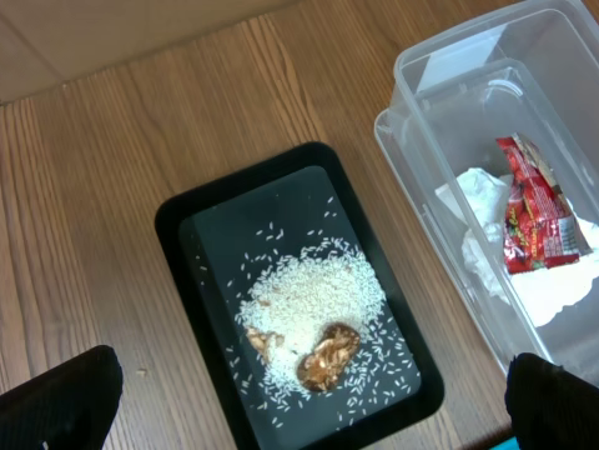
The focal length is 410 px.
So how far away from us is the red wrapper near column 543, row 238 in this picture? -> Approx. 35.9 centimeters
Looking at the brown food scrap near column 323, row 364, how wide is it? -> Approx. 3.3 centimeters
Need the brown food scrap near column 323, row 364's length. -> Approx. 6.9 centimeters
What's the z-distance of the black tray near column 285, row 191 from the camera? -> Approx. 42.3 centimeters
